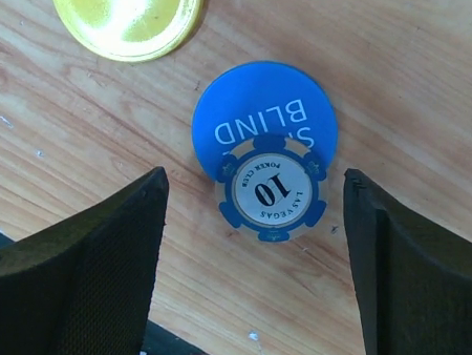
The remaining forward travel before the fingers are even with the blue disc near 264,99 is 0.9 inches.
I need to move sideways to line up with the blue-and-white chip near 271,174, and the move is 0.2 inches right.
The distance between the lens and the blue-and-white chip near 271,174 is 6.1 inches.
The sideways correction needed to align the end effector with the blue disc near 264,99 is 0.1 inches right.
